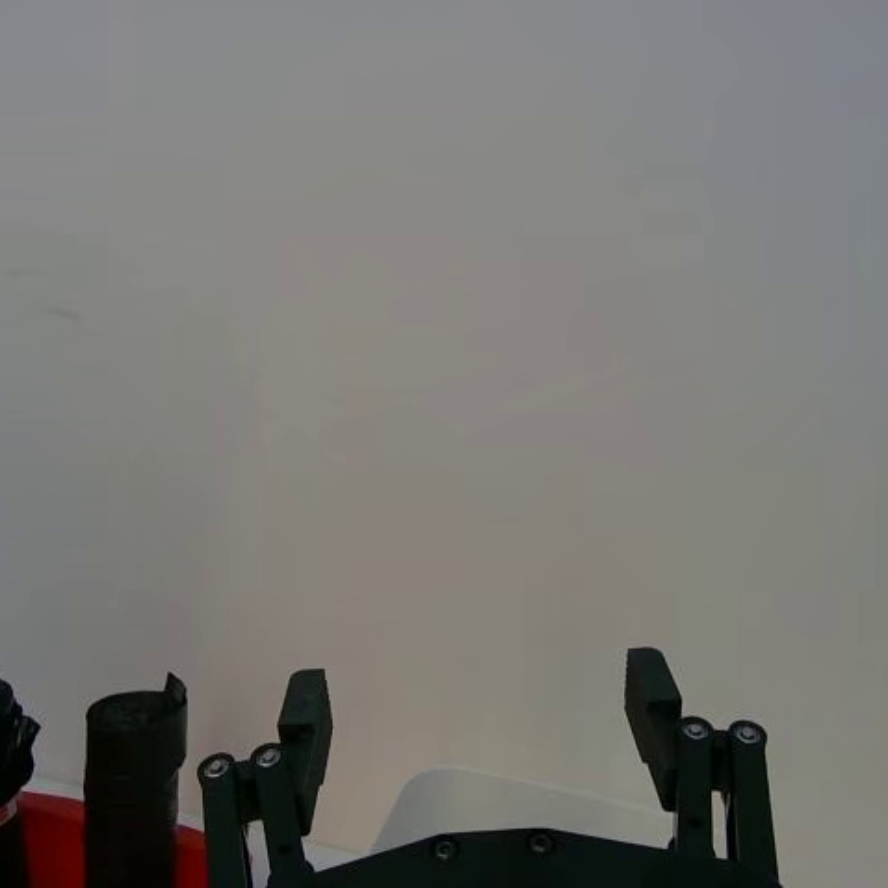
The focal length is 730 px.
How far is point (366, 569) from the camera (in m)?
0.468
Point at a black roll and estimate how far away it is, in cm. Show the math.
Location: (136, 753)
Edges: (86, 780), (177, 782)
Span in the image = sqrt((177 - 86)^2 + (782 - 780)^2) = 91 px
Actual span ≈ 4.4 cm
Distance = focal length * actual span / span in the image = 730 * 4.4 / 91 = 35.3 cm
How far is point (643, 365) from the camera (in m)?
0.408
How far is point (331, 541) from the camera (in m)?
0.469
